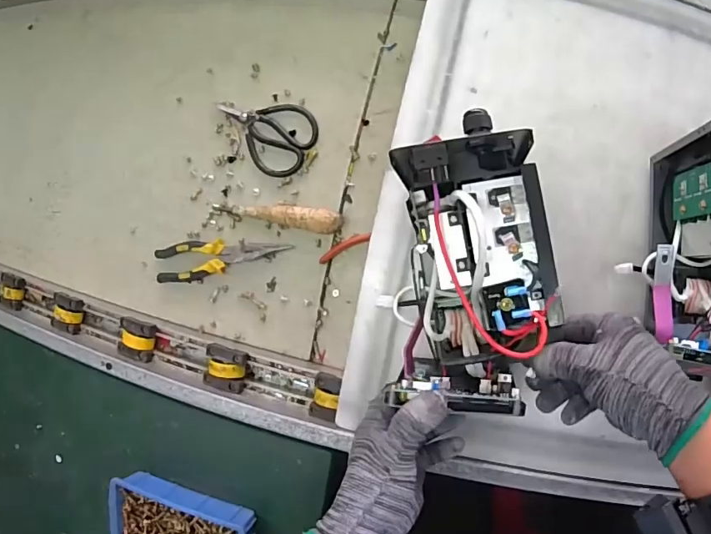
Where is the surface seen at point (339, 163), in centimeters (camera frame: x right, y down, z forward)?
(-2.2, -13.1, 64.1)

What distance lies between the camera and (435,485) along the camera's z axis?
680 mm

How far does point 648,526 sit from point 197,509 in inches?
19.83

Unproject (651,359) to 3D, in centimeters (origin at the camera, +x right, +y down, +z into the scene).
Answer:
(20.1, 6.3, 30.4)

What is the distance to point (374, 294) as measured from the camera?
22.03 inches

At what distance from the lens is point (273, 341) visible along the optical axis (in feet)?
2.148

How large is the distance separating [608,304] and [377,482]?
1.029 feet

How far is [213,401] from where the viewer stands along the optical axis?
0.591 meters

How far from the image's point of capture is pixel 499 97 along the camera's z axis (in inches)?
21.00

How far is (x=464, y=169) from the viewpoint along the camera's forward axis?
0.414 m

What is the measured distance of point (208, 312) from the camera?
678 millimetres

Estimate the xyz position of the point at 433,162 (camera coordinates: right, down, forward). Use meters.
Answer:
(0.059, -0.081, 0.388)

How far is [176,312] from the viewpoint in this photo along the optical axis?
2.236 ft

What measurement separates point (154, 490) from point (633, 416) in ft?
1.805

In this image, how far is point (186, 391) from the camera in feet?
1.958
